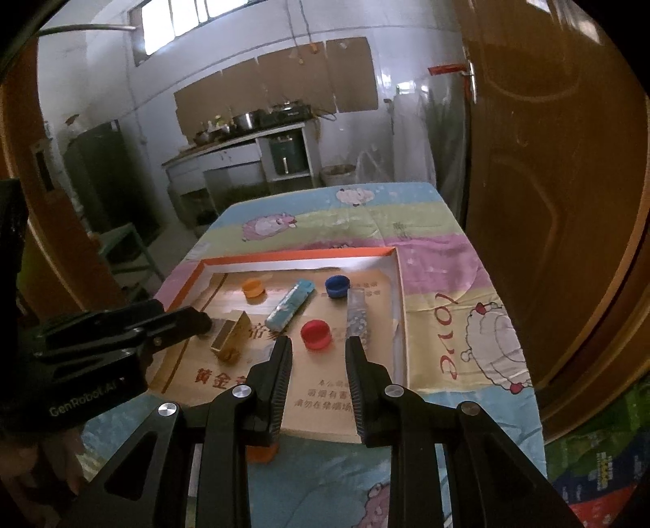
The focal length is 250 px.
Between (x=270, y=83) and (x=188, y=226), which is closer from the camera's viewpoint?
(x=270, y=83)

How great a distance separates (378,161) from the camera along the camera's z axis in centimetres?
128.2

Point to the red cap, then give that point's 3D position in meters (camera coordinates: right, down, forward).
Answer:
(316, 334), at (-0.004, 0.057, 0.250)

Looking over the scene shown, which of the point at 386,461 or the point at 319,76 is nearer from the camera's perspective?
the point at 386,461

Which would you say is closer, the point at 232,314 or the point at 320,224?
the point at 232,314

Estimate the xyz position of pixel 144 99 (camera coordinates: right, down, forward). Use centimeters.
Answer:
(-181.8, -185.1, 159.7)

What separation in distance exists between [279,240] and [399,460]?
0.421 meters

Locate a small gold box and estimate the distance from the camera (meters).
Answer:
(232,337), 0.265 meters

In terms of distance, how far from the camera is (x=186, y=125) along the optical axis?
1817 millimetres

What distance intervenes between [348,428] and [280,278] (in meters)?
0.223

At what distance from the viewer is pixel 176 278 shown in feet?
1.347

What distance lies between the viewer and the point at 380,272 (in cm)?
31.8

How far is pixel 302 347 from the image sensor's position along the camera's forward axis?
256 mm

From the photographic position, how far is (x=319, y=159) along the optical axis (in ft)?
6.044

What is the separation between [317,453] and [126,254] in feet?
9.012

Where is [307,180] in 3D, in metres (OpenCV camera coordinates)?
(-0.092, -0.695, 1.694)

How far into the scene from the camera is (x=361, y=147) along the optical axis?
1822 millimetres

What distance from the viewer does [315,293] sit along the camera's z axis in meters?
0.314

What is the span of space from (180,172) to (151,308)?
198.9 centimetres
